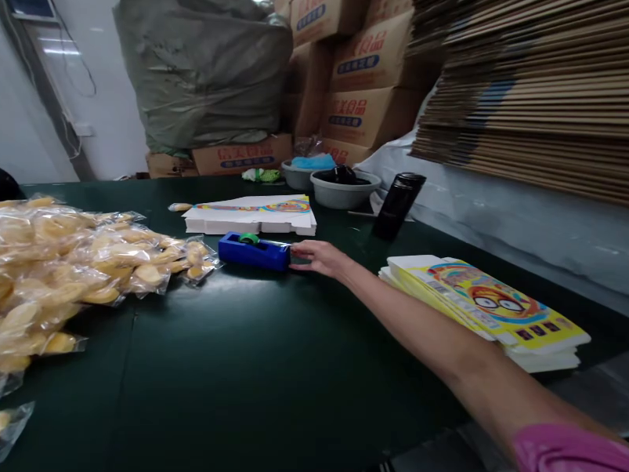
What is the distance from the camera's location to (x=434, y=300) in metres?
0.43

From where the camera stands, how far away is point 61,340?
0.28 meters

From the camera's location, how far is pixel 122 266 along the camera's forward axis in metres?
0.39

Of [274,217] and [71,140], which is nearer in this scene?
[274,217]

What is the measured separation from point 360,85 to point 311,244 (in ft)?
2.74

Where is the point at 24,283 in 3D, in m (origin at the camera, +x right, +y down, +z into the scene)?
(-0.424, 0.095, 0.286)

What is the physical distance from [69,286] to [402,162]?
924 millimetres

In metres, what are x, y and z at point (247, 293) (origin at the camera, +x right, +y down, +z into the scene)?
(-0.124, 0.139, 0.443)

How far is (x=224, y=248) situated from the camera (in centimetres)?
48.9

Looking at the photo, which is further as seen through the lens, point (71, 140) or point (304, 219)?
point (71, 140)

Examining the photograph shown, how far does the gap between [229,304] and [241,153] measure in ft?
3.14

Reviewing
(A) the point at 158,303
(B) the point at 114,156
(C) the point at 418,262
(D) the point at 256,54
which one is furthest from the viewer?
(B) the point at 114,156

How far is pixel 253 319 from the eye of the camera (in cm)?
39.5

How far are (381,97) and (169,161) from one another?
1148mm

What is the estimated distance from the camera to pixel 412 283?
46.7cm

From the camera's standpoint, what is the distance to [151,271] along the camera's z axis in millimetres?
380

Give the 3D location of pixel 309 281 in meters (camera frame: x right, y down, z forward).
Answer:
(-0.014, 0.116, 0.493)

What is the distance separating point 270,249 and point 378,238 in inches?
13.07

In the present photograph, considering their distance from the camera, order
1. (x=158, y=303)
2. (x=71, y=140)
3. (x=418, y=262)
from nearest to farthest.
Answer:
1. (x=158, y=303)
2. (x=418, y=262)
3. (x=71, y=140)

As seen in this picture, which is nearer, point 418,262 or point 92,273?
point 92,273

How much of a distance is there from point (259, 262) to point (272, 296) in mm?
94

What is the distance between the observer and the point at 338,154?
1.04 meters

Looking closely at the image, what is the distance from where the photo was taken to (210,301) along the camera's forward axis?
1.348ft
